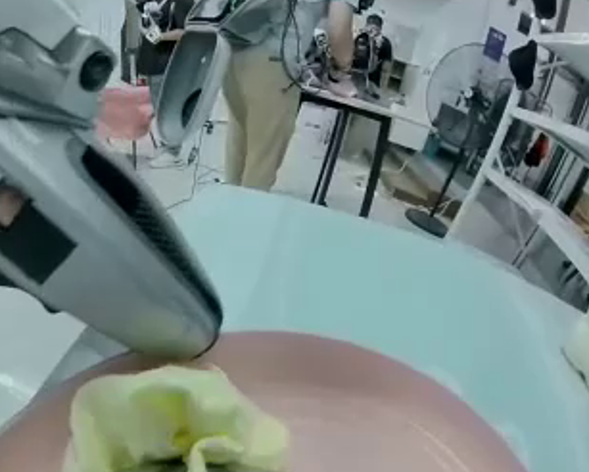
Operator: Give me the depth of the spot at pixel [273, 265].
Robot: roughly 0.227 metres
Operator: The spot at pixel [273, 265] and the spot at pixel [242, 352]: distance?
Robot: roughly 0.113 metres
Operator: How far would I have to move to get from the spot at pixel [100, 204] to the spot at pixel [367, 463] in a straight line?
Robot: roughly 0.152 metres
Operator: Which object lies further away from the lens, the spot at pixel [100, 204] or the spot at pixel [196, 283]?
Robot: the spot at pixel [196, 283]
